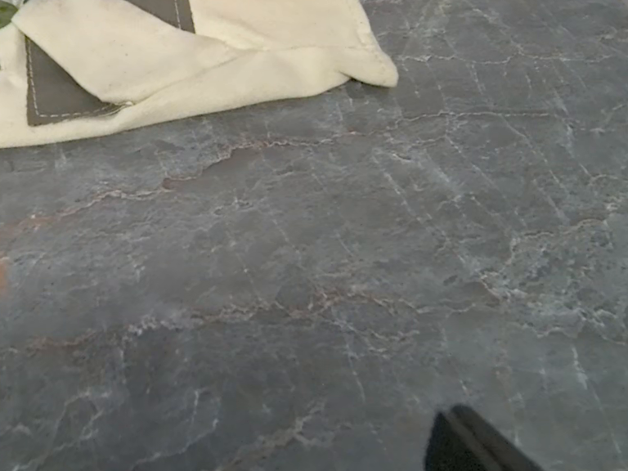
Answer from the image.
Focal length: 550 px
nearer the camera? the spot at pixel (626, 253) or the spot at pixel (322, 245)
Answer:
spot at pixel (322, 245)
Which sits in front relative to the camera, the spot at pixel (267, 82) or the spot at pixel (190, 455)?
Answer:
spot at pixel (190, 455)
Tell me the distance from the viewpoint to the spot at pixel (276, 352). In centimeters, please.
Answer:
18.0
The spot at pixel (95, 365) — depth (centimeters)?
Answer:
15.8
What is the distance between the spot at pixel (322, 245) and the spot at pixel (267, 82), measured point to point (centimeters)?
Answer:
6.5
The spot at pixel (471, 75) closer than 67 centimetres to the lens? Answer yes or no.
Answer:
yes
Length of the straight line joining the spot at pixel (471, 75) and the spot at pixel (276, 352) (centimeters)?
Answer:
15.8
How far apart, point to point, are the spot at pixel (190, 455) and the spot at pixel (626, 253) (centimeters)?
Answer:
17.3
